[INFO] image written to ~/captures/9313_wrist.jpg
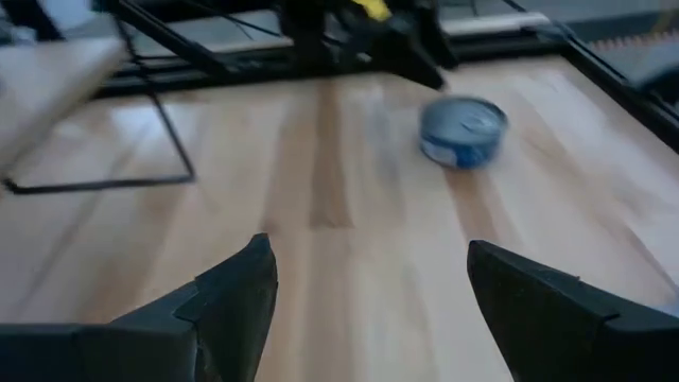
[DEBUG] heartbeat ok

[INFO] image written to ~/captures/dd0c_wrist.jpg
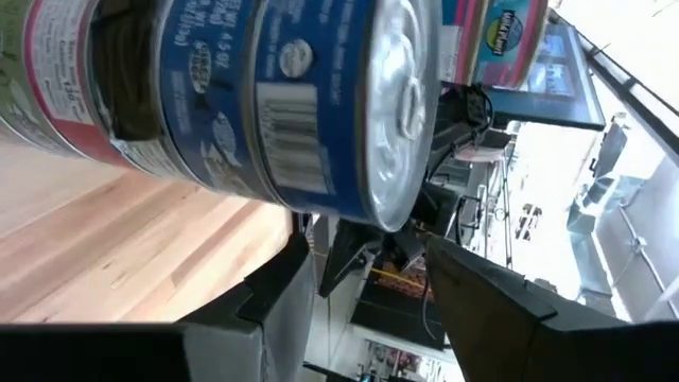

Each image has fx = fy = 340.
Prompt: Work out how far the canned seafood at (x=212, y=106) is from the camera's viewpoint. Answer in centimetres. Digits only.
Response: 9.2

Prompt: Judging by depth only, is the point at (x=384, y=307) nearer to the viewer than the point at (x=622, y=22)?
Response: no

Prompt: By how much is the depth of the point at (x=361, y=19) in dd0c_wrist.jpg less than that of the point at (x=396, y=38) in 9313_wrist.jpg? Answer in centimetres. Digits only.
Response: 25.0

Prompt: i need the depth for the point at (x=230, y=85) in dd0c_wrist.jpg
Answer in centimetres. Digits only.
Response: 8.8

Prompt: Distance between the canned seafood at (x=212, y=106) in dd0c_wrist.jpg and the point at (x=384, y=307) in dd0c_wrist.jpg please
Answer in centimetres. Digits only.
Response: 639.4

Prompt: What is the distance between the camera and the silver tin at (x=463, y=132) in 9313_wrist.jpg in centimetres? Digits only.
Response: 33.7

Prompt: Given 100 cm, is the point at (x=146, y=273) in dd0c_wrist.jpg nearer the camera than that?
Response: yes

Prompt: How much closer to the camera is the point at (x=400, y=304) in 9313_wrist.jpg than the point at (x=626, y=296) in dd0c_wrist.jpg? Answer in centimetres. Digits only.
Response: 309.5

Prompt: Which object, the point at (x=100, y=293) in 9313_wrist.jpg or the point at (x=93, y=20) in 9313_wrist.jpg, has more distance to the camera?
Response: point at (x=93, y=20) in 9313_wrist.jpg

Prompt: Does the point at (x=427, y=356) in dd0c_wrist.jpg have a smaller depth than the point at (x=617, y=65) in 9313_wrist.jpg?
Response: no

